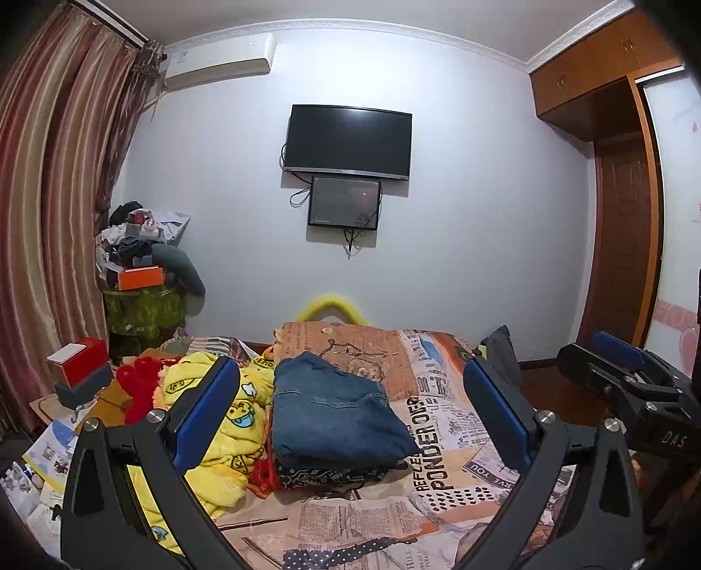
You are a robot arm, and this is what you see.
Operator: If you measured straight from the bed seen at x=439, y=474 to point x=229, y=480 with a ruler, what would you get? Tell me briefly.
Robot: Close to 0.38 m.
Operator: Can you see the dark patterned garment?
Robot: yes
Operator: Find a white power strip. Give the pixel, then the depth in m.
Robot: I don't see a white power strip.
